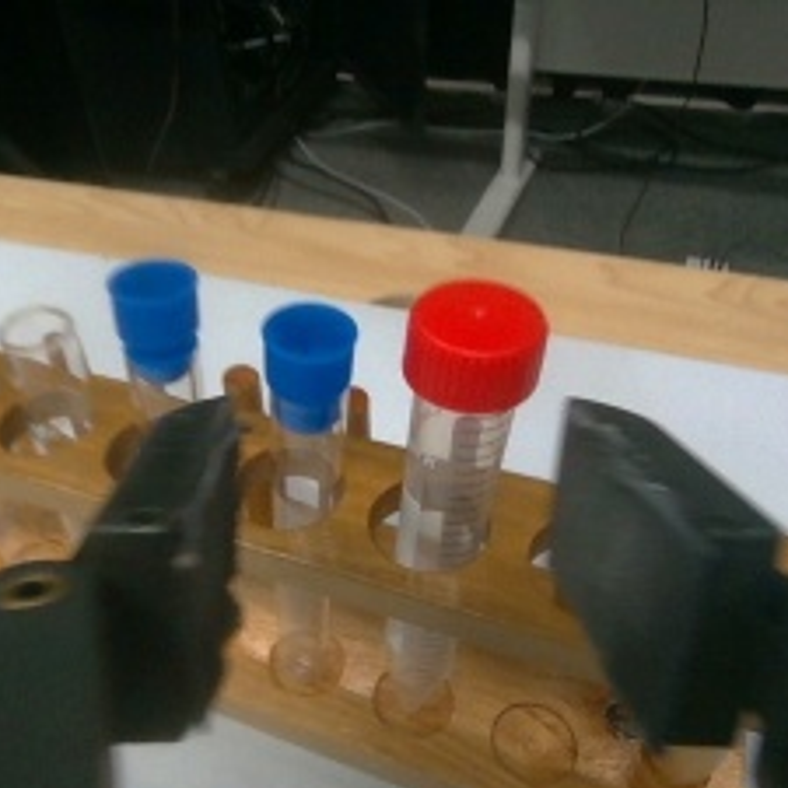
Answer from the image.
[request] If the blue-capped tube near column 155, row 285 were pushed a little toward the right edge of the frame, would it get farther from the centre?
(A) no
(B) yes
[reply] A
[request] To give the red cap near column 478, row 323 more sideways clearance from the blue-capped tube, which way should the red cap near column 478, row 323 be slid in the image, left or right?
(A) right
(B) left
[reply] A
